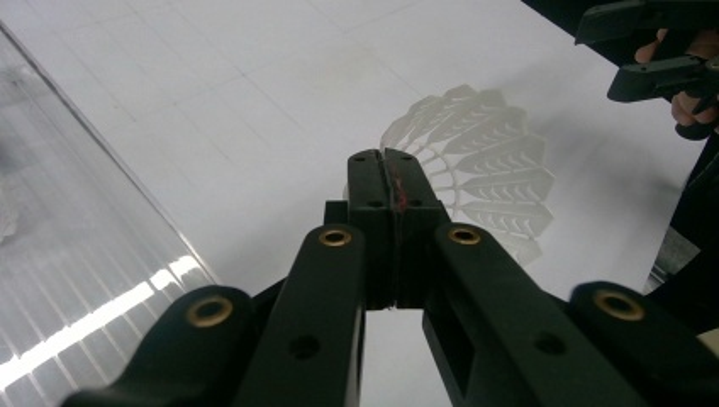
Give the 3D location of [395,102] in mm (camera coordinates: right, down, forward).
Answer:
(32, -90, 327)

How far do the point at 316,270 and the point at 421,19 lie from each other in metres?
0.412

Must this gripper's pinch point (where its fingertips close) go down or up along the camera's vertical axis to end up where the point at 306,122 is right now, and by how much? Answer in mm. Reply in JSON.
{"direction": "up", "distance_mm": 59}

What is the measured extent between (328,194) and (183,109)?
0.398ft

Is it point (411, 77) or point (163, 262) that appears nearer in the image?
point (163, 262)

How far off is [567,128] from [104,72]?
1.353 feet

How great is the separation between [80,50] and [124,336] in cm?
21.7

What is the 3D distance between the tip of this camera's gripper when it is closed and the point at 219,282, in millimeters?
141

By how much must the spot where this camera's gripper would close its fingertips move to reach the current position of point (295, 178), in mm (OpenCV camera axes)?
(-50, -13, 151)

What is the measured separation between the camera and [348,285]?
66mm

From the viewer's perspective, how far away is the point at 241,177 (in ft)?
0.813

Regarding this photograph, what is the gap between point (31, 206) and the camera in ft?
0.668

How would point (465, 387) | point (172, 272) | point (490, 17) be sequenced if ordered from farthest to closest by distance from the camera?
point (490, 17) → point (172, 272) → point (465, 387)

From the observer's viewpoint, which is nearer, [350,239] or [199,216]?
[350,239]

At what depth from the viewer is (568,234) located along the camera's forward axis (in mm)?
298

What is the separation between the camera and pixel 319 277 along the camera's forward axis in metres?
0.068

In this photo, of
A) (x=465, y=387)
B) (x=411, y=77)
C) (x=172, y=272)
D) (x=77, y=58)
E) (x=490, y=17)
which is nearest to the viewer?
(x=465, y=387)

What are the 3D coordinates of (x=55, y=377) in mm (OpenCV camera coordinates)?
(-140, 80, 168)

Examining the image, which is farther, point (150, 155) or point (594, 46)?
point (594, 46)

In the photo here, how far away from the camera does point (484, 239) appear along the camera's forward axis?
0.079 m

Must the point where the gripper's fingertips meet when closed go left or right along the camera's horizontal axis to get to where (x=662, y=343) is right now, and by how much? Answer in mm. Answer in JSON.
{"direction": "right", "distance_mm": 40}

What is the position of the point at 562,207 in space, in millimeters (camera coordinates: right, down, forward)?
(173, 3, 313)

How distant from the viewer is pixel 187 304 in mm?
62

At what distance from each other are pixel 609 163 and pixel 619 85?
17.2 cm

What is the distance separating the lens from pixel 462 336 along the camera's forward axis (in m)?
0.076

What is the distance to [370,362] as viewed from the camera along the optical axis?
0.682 ft

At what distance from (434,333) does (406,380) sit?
14.6 cm
